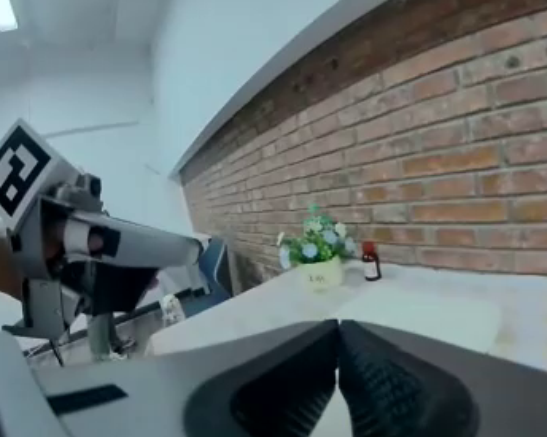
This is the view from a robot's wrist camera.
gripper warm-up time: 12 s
Can you estimate how far the spot at (306, 196) is from the spot located at (452, 304), in cm? A rough figure will do. -> roughly 64cm
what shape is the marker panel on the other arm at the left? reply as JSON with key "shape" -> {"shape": "square"}
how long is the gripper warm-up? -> The gripper warm-up is 12 s.
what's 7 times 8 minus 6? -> 50
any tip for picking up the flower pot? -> Grip the pot, not the flowers
Tell me the distance from the viewpoint to the spot located at (452, 304). Report lengths in cm. A rough figure will do. -> roughly 30cm
Could you estimate how far the spot at (325, 218) is from the camera, in cm? A rough figure will do. -> roughly 81cm
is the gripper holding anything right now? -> No, it's empty
